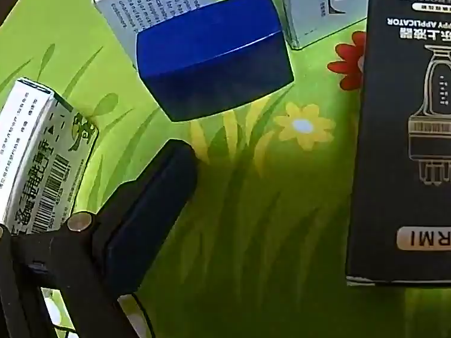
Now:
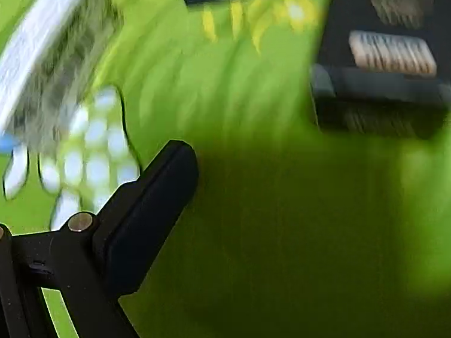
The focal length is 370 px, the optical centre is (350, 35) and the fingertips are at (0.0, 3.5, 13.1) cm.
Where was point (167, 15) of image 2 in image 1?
[148, 128]
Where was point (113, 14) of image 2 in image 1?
[85, 131]
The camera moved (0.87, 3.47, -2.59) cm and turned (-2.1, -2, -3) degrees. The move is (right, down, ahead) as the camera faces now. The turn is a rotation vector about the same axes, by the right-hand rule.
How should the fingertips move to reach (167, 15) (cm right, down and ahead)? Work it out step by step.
Same point in image 1: (148, 128)
Lens distortion: too large to triangulate
Depth ≈ 14.8 cm
Right of the camera ≈ -8.0 cm
Down from the camera ≈ -0.9 cm
From the fingertips = (right, down, depth) − fingertips = (-8.0, -0.9, 14.8) − (0.0, 3.5, 13.1) = (-8.0, -4.4, 1.7) cm
Is that point where the fingertips would close? no
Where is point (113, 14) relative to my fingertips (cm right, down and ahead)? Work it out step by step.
Same point in image 1: (85, 131)
Lens distortion: too large to triangulate
Depth ≈ 13.7 cm
Right of the camera ≈ -10.3 cm
Down from the camera ≈ -0.9 cm
From the fingertips = (right, down, depth) − fingertips = (-10.3, -0.9, 13.7) − (0.0, 3.5, 13.1) = (-10.3, -4.4, 0.6) cm
Is that point where the fingertips would close? no
